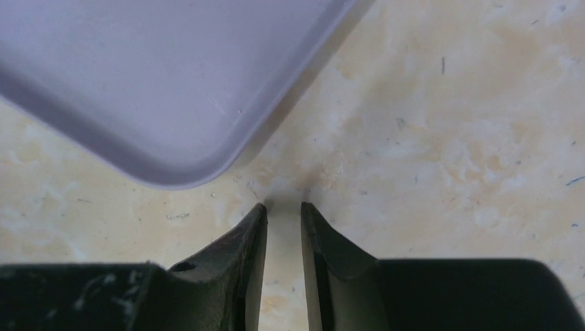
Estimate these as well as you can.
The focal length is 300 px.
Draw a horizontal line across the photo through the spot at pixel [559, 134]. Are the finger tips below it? yes
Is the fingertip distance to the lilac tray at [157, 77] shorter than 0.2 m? yes
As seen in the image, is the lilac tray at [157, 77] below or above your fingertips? above
